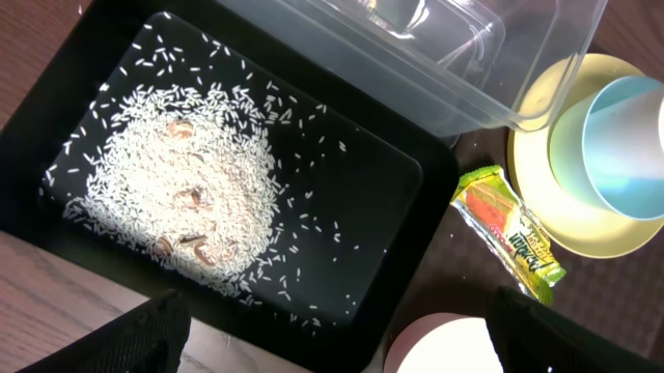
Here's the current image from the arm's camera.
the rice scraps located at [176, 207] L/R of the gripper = Left.
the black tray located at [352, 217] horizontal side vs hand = Right.
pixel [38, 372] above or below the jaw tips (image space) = Below.
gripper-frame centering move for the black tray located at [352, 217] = 1 cm right, 7 cm down.
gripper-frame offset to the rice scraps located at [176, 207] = 12 cm left, 5 cm down, 14 cm forward.
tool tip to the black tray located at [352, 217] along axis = 17 cm.
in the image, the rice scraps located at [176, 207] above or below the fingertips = Above.
